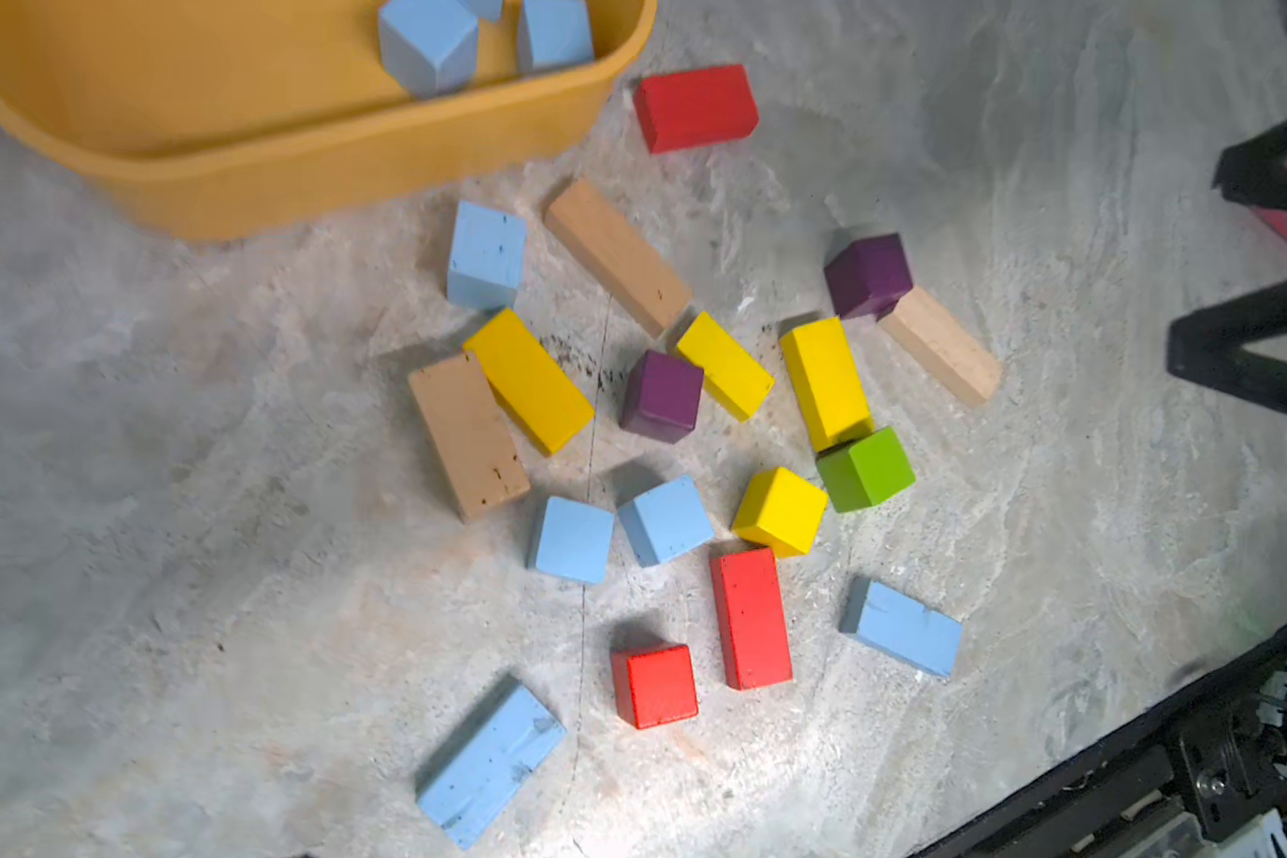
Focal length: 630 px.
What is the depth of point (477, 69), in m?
0.299
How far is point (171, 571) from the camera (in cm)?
24.9
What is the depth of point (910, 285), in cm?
32.9
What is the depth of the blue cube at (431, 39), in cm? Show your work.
Physical size ≈ 4.2 cm
Edge pixels: (393, 76), (465, 7)
Apparent size = √((465 − 393)² + (76 − 7)²) = 100 px
Distance from the camera = focal length × physical size ÷ apparent size = 630 × 4.2 ÷ 100 = 26.5 cm
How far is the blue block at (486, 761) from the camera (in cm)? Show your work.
Physical size ≈ 2.9 cm
Edge pixels: (466, 743), (518, 790)
Apparent size = √((518 − 466)² + (790 − 743)²) = 70 px
Distance from the camera = focal length × physical size ÷ apparent size = 630 × 2.9 ÷ 70 = 26.1 cm
